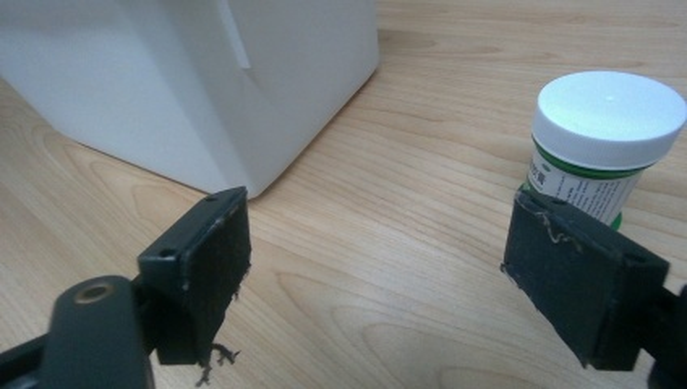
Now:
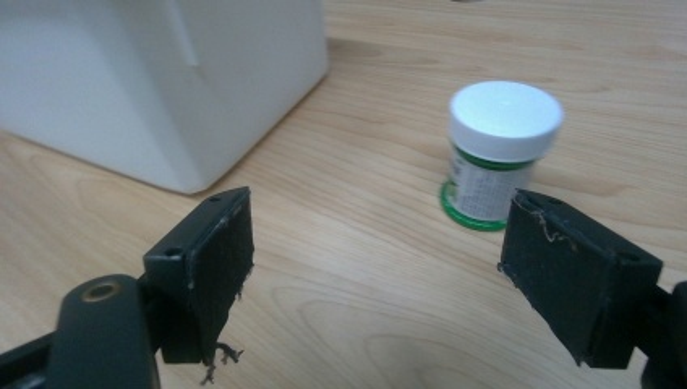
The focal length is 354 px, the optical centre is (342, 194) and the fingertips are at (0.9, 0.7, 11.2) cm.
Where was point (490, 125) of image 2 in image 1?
[589, 126]
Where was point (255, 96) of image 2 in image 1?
[306, 97]
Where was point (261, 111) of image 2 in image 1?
[312, 111]
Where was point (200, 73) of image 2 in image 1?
[251, 75]
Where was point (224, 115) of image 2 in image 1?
[275, 118]
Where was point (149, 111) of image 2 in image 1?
[200, 116]
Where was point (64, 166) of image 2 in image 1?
[120, 172]
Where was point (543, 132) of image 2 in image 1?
[659, 134]
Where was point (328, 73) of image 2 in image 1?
[378, 68]
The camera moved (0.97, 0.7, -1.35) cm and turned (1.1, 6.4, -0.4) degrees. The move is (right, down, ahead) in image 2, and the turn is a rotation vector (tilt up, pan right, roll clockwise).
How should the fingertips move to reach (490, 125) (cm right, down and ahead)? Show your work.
Match in image 1: (589, 126)
Lens distortion: small
With the camera's turn undone = (589, 126) rotated by (-1.1, -6.4, 0.4) degrees = (534, 139)
Parallax in x = 534 - 490 = 44 px
Pixels from centre = 534 - 342 = 192 px
Depth = (focal length × move right - pixels from centre × move ahead) / parallax = (354 × 0.97 - 192 × (-1.35)) / 44 = (343.38 - (-259.2)) / 44 = 602.58 / 44 = 13.7 cm
Right of the camera = (x - centre x) × depth / focal length = (490 - 342) × 13.7 / 354 = 5.7 cm
Down from the camera = (y - centre y) × depth / focal length = (125 - 194) × 13.7 / 354 = -2.7 cm
Offset = (right, down, depth) - fingertips = (5.7, -2.7, 13.7) - (0.9, 0.7, 11.2) = (4.8, -3.4, 2.5) cm
Is that point where the fingertips would close? no
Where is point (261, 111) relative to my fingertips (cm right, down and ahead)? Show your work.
Match in image 1: (312, 111)
Lens distortion: small
With the camera's turn undone = (312, 111) rotated by (-1.1, -6.4, 0.4) degrees = (272, 117)
Parallax in x = 272 - 261 = 11 px
Pixels from centre = 272 - 342 = -70 px
Depth = (focal length × move right - pixels from centre × move ahead) / parallax = (354 × 0.97 - (-70) × (-1.35)) / 11 = (343.38 - 94.5) / 11 = 248.88 / 11 = 22.6 cm
Right of the camera = (x - centre x) × depth / focal length = (261 - 342) × 22.6 / 354 = -5.2 cm
Down from the camera = (y - centre y) × depth / focal length = (111 - 194) × 22.6 / 354 = -5.3 cm
Offset = (right, down, depth) - fingertips = (-5.2, -5.3, 22.6) - (0.9, 0.7, 11.2) = (-6.1, -6.0, 11.4) cm
Is that point where the fingertips would close? no
